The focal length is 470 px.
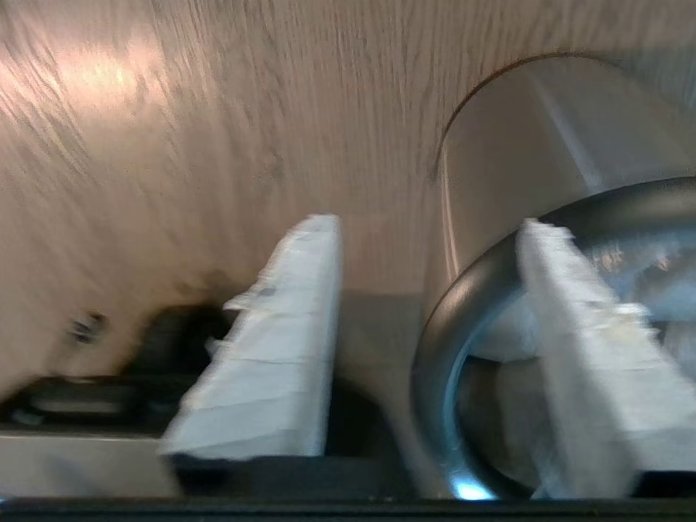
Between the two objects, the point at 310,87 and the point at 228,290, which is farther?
the point at 228,290

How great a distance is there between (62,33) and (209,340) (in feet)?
1.23

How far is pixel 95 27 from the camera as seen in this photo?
526 millimetres

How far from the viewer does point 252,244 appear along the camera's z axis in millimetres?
594

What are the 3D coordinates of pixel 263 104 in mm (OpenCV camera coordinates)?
(-90, -168, 514)

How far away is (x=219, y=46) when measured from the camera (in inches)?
19.66

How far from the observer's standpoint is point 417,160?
1.625ft

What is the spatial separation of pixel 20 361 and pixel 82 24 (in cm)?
55.3

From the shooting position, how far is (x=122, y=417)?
0.43 metres

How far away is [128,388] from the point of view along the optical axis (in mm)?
458

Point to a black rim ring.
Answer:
[632, 208]

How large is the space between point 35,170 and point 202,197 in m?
0.23

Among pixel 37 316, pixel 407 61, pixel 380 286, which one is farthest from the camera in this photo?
pixel 37 316

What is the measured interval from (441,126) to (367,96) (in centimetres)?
8.1

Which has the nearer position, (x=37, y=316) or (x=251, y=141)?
(x=251, y=141)

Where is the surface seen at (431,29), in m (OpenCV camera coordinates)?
(0.079, -0.220, 0.439)

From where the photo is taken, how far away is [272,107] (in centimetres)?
51.2

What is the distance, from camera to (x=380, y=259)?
558 millimetres
